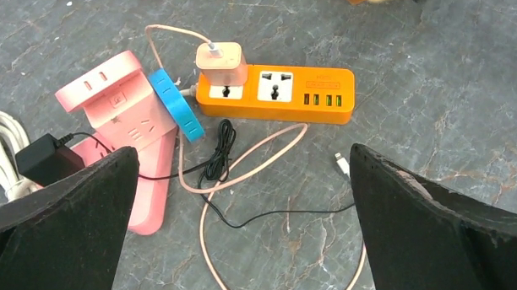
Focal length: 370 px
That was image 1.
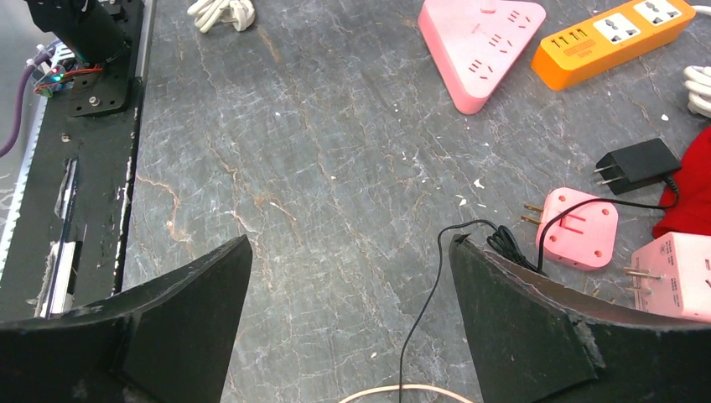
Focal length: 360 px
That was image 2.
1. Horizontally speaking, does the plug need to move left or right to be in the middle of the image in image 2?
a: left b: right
a
